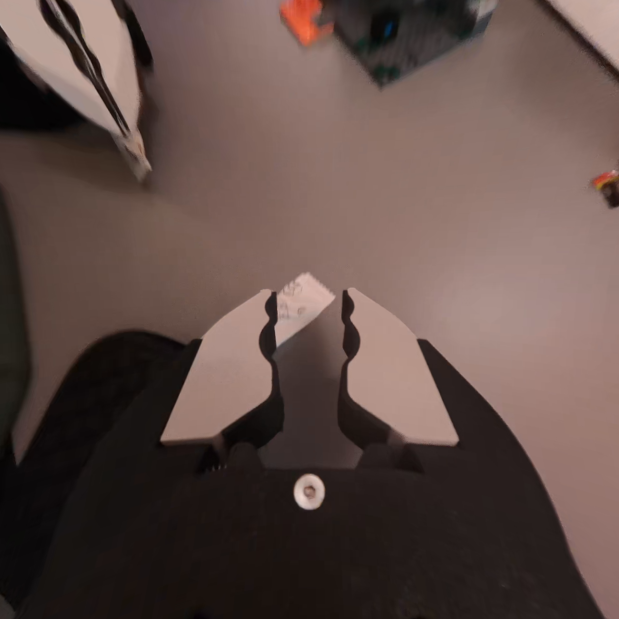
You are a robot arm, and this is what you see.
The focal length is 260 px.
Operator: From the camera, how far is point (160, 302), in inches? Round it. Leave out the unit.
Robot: 8
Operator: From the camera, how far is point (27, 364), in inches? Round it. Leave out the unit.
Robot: 8
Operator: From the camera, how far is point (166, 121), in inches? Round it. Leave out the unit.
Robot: 9
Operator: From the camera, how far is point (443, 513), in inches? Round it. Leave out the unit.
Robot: 2
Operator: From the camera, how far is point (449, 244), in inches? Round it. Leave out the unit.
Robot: 7
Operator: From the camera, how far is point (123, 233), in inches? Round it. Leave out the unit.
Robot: 9
